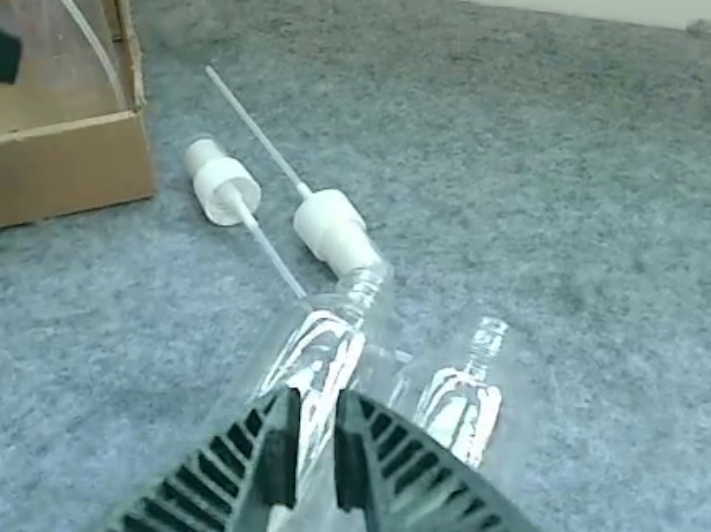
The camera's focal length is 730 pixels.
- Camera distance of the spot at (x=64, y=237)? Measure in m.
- 0.290 metres.
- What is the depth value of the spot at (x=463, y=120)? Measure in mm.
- 341 millimetres.
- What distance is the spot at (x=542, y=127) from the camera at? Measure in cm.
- 33.4 centimetres.
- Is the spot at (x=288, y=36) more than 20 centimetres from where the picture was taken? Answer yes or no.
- Yes.
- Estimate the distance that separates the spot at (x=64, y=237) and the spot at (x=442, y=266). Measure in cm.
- 14.9 centimetres.
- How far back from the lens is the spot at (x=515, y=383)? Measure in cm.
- 23.3 centimetres.
